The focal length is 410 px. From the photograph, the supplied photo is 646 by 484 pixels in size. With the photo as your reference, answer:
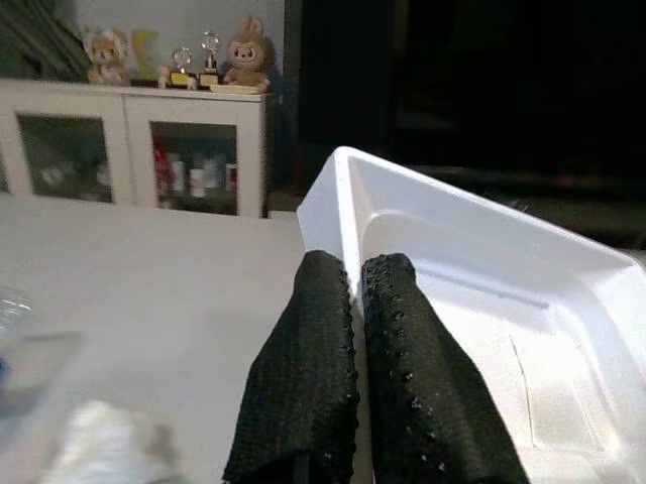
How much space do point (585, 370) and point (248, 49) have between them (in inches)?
43.43

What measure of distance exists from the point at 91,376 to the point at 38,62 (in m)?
1.204

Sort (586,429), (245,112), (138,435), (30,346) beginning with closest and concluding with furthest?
(586,429)
(138,435)
(30,346)
(245,112)

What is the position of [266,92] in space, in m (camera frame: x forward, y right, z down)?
(1.083, -0.148, -0.391)

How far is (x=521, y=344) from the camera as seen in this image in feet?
0.553

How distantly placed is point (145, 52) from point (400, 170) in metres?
1.241

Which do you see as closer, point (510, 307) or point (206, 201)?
point (510, 307)

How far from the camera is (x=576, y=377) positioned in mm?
177

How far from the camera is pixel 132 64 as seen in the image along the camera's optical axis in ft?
3.772

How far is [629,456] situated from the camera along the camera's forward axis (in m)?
0.162

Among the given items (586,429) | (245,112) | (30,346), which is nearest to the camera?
(586,429)

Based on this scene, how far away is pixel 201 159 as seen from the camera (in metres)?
1.109

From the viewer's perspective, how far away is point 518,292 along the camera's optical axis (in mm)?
182

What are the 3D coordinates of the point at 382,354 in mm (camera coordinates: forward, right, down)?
(65, 10, 19)

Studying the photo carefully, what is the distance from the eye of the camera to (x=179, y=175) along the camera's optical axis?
1.130 meters

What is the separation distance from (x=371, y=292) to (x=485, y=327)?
0.334ft

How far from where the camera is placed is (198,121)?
1028 mm

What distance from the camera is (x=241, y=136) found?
1.033 meters

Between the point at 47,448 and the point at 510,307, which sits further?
the point at 47,448

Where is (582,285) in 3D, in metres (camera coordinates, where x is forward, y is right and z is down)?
(0.189, 0.124, 0.023)

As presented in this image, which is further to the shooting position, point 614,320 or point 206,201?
point 206,201
